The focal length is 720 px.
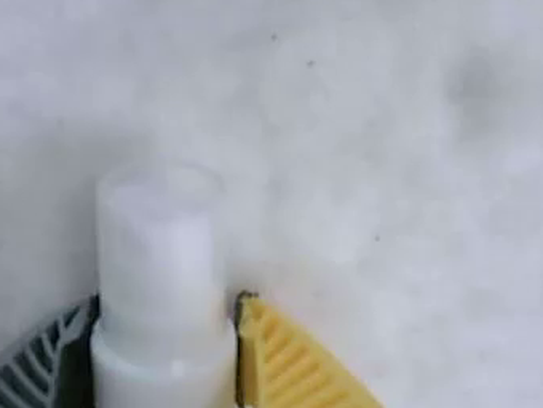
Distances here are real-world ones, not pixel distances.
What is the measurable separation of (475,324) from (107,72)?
0.077 metres

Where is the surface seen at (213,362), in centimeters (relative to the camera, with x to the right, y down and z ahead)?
(-0.9, 2.4, 10.9)

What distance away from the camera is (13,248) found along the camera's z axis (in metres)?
0.118

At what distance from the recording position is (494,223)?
4.94 inches

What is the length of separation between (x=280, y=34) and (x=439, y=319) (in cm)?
5.8

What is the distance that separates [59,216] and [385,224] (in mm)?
54

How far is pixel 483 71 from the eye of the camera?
11.5 cm

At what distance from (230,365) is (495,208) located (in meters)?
0.051

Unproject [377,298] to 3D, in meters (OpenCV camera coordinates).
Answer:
(0.018, 0.016, 0.128)

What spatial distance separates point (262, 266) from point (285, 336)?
16 mm

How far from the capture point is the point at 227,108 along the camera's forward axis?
0.113 meters

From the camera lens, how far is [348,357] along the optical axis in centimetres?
13.2

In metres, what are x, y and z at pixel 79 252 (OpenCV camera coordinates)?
(-0.033, 0.008, 0.119)

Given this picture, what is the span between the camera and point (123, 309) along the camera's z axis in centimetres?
10.5

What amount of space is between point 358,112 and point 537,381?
62mm

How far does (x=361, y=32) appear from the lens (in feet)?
0.364

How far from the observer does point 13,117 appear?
11.0 centimetres

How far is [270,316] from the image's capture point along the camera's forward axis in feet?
0.390
